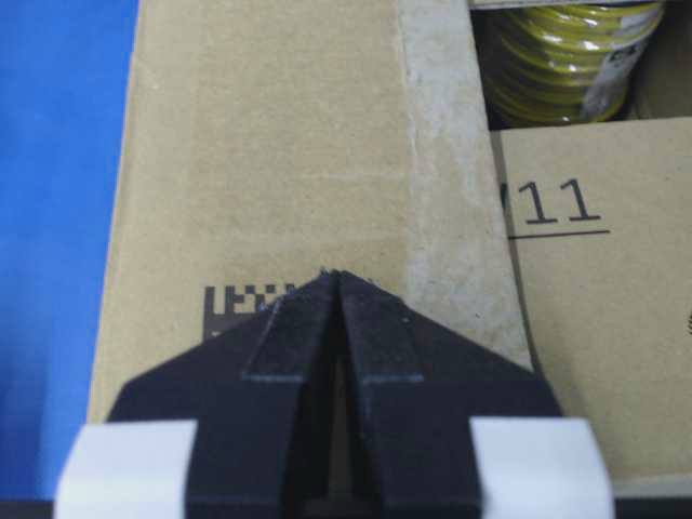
the yellow-green coil at x=568, y=54 distance from viewpoint ... 12.9 inches.
pixel x=178, y=25 distance from viewpoint ... 7.9 inches.
pixel x=191, y=301 distance from viewpoint ... 6.3 inches.
pixel x=642, y=387 distance from viewpoint ... 6.2 inches.
